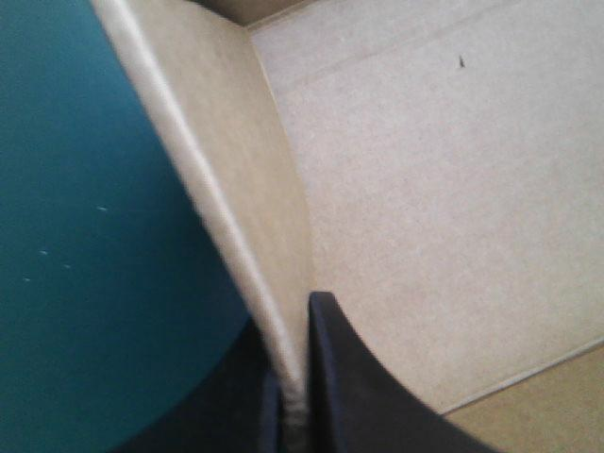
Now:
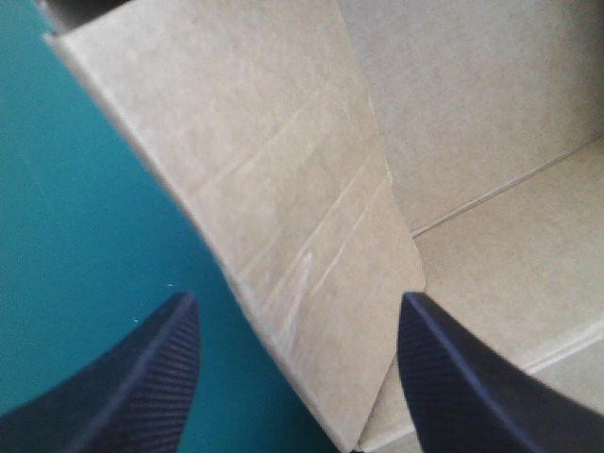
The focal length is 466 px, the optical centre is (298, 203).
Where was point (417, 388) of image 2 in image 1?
on the gripper
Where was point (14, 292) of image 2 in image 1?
out of view
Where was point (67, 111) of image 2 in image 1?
out of view
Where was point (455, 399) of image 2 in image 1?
on the gripper
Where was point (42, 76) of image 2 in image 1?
out of view
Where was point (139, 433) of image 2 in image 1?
on the gripper
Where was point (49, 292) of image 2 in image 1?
out of view
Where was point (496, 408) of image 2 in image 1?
on the gripper
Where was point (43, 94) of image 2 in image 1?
out of view
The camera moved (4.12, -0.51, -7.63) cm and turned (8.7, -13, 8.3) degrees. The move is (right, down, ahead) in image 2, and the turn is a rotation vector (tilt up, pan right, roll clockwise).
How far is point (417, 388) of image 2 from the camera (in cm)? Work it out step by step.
Same point in image 1: it moves with the camera, so can't triangulate
Depth ≈ 10.4 cm
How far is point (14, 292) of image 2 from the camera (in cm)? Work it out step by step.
Same point in image 1: out of view, so can't triangulate
Depth ≈ 28.4 cm
